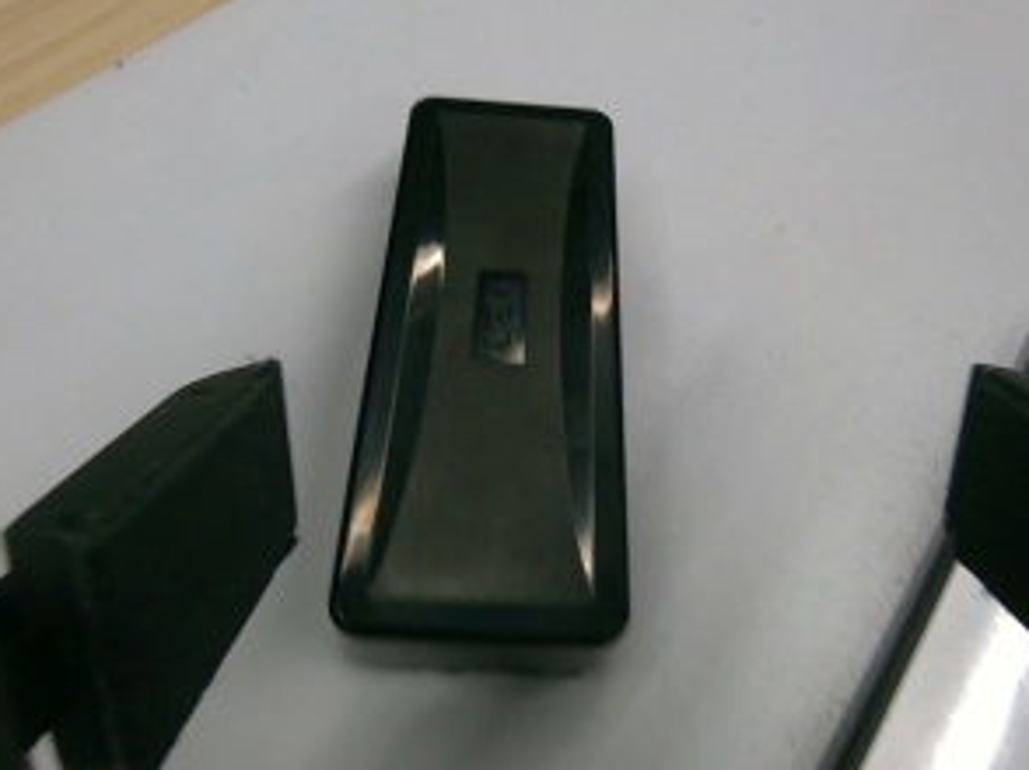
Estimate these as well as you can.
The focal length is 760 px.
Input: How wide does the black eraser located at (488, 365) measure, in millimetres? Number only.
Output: 48
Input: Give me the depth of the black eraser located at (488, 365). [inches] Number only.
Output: 5.8
